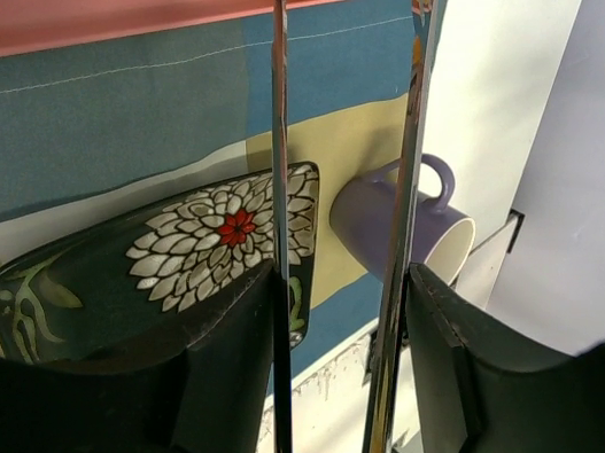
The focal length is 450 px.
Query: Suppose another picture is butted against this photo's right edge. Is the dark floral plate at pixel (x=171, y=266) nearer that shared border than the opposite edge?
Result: No.
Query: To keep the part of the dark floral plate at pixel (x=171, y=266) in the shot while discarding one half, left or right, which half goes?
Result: Right.
